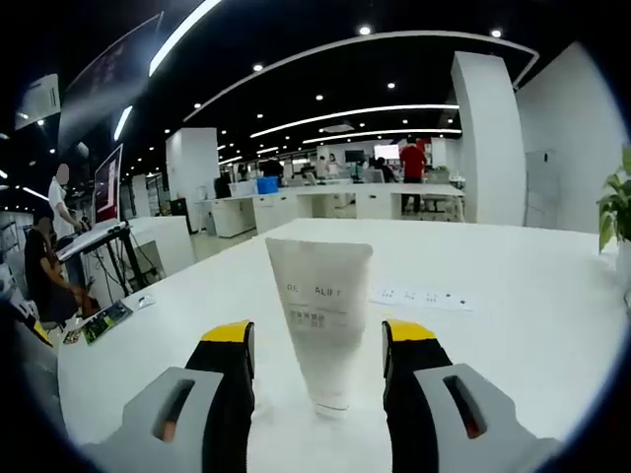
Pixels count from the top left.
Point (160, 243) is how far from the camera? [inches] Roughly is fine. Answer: ~61in.
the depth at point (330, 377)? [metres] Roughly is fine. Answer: ~0.13m.
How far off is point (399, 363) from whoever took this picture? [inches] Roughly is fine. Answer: ~3in.
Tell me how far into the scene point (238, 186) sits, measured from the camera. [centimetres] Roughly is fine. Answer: ~326cm.
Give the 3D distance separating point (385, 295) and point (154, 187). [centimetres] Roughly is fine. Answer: ~622cm.
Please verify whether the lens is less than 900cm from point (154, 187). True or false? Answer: True.
